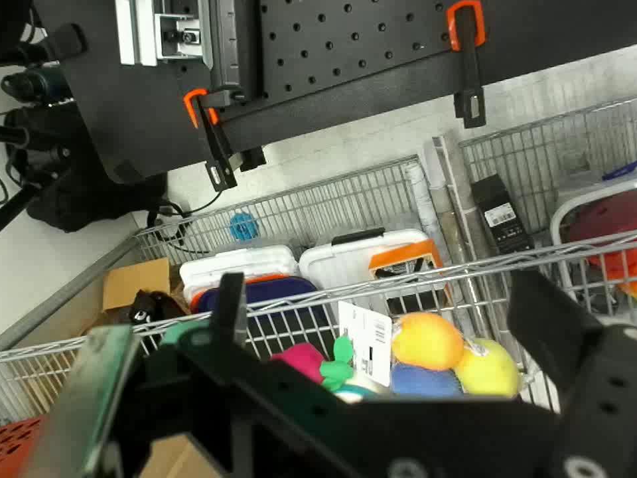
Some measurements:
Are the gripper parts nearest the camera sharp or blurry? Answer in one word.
Blurry
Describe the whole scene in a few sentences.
A dark gripper reaches in from the bottom of the view, above wire baskets filled with assorted items such as plastic containers, a cardboard box and colourful soft-looking objects. Beyond the baskets is a black work surface with a perforated area and orange-and-black clamps on its edge. A pale wall is visible between the surface and the baskets.
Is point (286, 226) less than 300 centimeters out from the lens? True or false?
True
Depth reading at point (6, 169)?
106.9 centimeters
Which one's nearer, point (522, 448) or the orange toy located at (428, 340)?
Point (522, 448)
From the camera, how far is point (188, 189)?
141.6 centimeters
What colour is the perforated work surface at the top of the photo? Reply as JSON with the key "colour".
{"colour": "black"}
